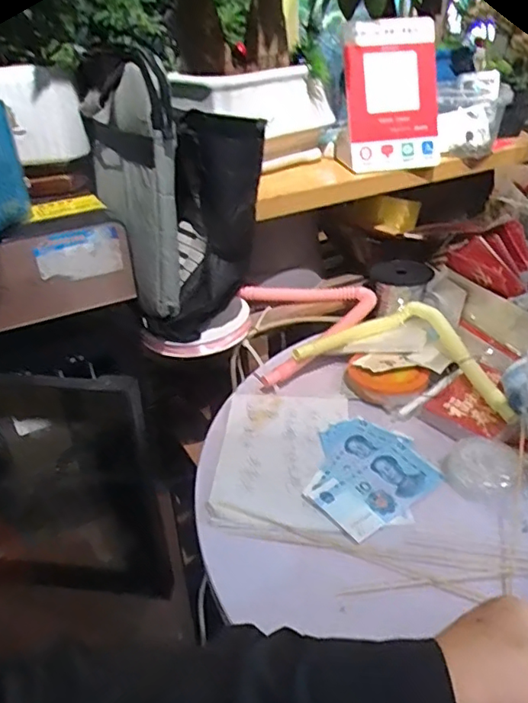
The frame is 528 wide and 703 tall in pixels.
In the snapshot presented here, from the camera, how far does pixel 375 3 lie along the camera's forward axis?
783 mm

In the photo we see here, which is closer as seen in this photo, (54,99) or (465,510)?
(465,510)

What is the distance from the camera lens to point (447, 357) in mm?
687

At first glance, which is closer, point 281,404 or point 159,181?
point 159,181

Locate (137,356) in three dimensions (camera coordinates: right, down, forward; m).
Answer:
(-0.159, 0.006, 0.687)

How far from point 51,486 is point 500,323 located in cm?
65.4

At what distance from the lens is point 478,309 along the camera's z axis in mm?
728

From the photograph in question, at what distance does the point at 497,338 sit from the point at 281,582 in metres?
0.427

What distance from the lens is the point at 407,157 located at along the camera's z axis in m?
0.718

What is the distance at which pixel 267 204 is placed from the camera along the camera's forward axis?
0.636 meters

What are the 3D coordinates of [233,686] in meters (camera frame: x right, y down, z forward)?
(-0.015, 0.159, 0.259)

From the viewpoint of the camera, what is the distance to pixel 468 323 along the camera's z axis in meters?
0.754

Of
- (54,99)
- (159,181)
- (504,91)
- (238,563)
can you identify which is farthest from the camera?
(504,91)

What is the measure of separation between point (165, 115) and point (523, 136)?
1.990ft

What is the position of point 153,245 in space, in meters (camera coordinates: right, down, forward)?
(-0.121, -0.116, 0.598)

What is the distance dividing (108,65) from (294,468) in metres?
0.510

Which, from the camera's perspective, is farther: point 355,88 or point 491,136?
point 491,136

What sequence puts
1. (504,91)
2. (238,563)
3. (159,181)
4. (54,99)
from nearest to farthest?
1. (238,563)
2. (159,181)
3. (54,99)
4. (504,91)

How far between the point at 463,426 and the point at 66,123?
598 millimetres

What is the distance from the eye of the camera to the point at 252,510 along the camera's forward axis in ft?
1.746

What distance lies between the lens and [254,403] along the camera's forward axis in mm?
672

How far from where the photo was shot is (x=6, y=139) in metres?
0.593

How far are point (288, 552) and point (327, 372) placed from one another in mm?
305
